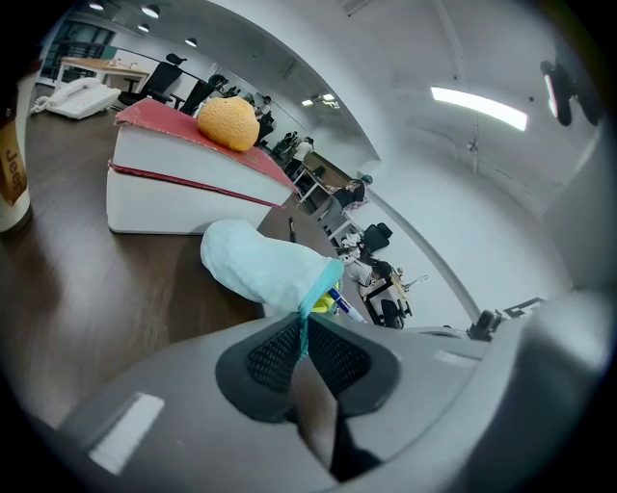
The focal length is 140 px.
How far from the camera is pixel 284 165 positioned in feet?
15.176

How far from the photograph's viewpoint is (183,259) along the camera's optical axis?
0.164 m

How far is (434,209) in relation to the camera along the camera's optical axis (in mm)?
1893

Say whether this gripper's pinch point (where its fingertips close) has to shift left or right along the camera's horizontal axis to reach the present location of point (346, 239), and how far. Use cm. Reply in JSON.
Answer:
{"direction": "right", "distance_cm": 72.4}

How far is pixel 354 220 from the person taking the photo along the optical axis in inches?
107.90

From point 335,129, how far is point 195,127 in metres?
5.743

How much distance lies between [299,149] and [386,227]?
3611 millimetres

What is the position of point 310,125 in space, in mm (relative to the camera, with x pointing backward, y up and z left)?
(-4713, 4603, -275)

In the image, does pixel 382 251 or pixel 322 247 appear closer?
pixel 322 247

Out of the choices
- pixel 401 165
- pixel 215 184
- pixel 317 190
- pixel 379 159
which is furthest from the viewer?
pixel 317 190

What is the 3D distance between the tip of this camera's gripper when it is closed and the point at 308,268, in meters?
0.039

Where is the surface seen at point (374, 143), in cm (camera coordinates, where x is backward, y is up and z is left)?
(-246.3, 206.0, -145.6)

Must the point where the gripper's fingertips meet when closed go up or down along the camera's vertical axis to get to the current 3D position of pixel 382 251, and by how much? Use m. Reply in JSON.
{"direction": "down", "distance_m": 0.100}

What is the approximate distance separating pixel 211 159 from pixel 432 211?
9.499 ft

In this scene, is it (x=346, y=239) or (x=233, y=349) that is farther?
(x=346, y=239)

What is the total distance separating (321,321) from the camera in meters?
0.093

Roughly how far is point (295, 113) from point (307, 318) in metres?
6.462

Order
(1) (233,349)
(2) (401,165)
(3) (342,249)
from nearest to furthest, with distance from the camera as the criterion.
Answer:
(1) (233,349) < (3) (342,249) < (2) (401,165)

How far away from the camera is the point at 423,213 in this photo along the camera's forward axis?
2016 millimetres

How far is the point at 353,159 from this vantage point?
3.434 m

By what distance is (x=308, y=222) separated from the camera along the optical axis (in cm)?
63.1

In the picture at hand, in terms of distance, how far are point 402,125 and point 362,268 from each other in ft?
10.713

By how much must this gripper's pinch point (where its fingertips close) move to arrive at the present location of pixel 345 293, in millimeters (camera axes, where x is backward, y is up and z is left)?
(-322, -104, -123)

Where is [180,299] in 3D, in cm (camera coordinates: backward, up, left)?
(-13.1, -6.6, 14.2)

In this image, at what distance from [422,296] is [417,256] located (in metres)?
0.632

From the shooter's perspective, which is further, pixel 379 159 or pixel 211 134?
pixel 379 159

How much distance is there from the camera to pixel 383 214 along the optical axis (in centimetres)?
262.3
